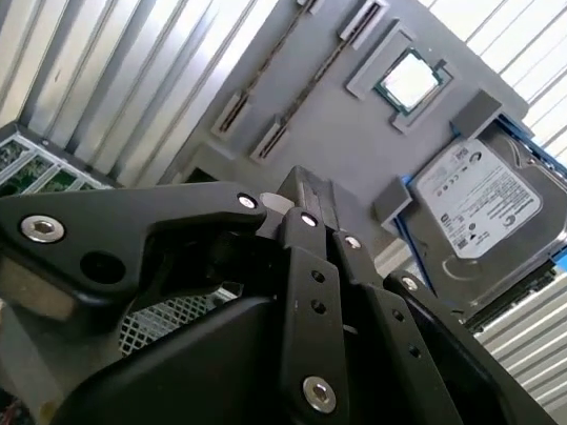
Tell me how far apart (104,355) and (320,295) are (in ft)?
0.14

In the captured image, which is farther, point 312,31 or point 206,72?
point 206,72

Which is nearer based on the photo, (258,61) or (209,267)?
(209,267)

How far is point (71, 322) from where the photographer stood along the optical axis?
6.3 cm

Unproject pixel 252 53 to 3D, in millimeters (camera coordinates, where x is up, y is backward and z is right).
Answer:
(117, -303, -22)

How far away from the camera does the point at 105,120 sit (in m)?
0.34

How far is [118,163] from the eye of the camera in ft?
1.17

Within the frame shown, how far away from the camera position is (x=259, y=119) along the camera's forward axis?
328 millimetres

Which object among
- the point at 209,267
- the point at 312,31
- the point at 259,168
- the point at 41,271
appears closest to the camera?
the point at 41,271

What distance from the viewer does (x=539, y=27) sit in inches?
11.65

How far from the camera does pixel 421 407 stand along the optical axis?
0.07 meters

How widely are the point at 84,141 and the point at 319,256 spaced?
306 mm

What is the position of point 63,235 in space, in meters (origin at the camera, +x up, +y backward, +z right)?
(-0.004, -0.070, -0.037)

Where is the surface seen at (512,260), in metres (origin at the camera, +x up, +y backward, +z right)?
(-0.027, -0.230, 0.128)

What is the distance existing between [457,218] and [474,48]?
0.426ft

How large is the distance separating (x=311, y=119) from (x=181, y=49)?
0.364ft

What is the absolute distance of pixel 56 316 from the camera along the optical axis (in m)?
0.06

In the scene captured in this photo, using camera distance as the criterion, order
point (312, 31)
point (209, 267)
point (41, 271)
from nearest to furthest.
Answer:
1. point (41, 271)
2. point (209, 267)
3. point (312, 31)

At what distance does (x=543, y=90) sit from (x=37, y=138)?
1.344 ft

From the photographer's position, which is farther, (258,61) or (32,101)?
(32,101)

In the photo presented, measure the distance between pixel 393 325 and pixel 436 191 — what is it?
0.25m

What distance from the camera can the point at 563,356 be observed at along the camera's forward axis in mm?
487

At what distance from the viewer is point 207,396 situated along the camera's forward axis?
0.06 m
